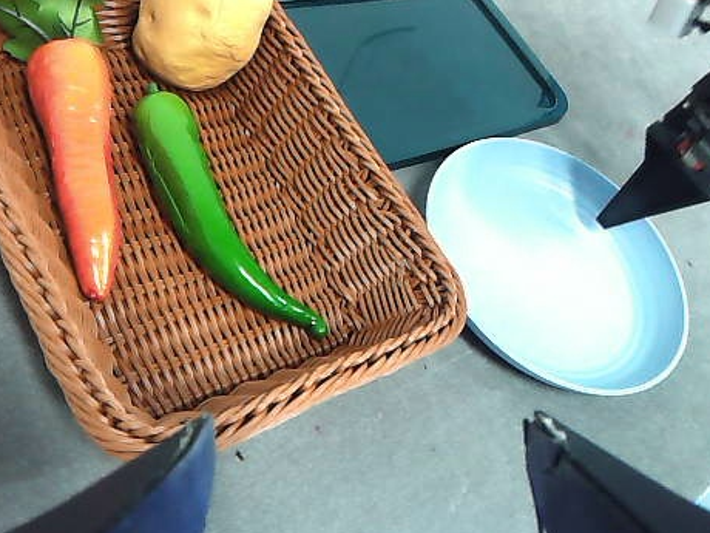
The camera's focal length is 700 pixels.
Question: Nudging the glossy green pepper at (173,155) sideways with fingers on its right side in the camera's view: away from the gripper or toward the gripper?
Answer: Away from the gripper

Question: From the camera's view, to sweep the carrot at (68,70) away from the gripper, do you sweep to the right?
Answer: No

Question: Suppose the carrot moved straight down the image without any sideways drift. Would it end up in the left half of the frame?
Answer: Yes

